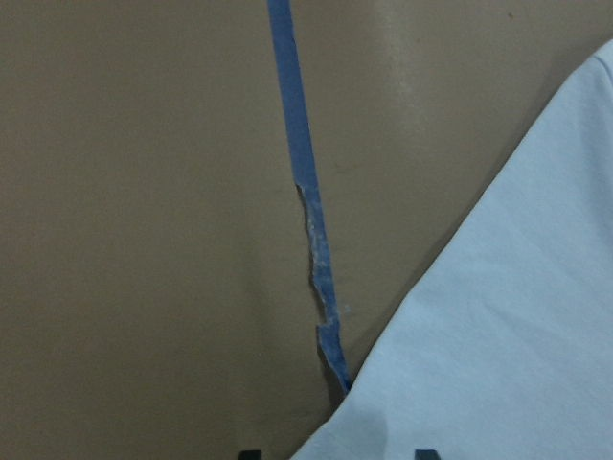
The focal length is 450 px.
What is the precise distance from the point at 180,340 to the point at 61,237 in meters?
0.057

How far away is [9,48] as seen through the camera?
172mm

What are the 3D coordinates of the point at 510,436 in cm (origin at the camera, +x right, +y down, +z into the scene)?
(8.1, 8.1, 17.7)

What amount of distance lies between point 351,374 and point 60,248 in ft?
0.383

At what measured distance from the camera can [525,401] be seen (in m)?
0.182

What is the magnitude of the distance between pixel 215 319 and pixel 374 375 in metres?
0.064

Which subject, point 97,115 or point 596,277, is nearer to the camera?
point 97,115

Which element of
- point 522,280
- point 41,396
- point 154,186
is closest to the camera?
point 41,396

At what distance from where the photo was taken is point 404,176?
0.640ft

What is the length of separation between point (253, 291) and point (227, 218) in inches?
1.21

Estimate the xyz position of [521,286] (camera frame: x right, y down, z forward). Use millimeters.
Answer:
(93, 23, 194)

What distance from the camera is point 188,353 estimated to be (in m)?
0.161

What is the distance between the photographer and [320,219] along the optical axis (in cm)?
18.3

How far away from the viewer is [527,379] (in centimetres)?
18.5

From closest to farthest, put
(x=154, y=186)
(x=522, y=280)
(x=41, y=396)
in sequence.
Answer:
(x=41, y=396)
(x=154, y=186)
(x=522, y=280)

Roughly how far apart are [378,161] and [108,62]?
0.388ft

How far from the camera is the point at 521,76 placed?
221 millimetres

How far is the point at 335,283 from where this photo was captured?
178 millimetres

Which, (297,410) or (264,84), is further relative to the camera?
(264,84)

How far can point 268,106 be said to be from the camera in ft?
0.621

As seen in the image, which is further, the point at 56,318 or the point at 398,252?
the point at 398,252

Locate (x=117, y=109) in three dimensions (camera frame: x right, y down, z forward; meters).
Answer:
(-0.075, -0.049, 0.176)
